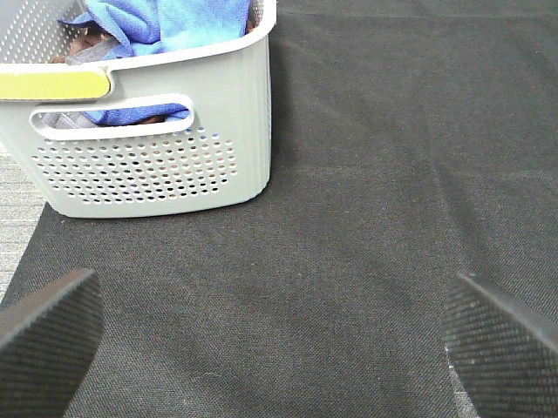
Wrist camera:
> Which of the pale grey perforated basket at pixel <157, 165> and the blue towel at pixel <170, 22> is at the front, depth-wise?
the pale grey perforated basket
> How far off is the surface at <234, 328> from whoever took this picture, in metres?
0.371 metres
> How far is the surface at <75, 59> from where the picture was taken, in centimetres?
51.4 centimetres
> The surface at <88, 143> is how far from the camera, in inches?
13.8 inches
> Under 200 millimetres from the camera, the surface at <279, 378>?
nope
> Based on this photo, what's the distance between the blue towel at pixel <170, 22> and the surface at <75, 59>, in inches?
4.8 inches
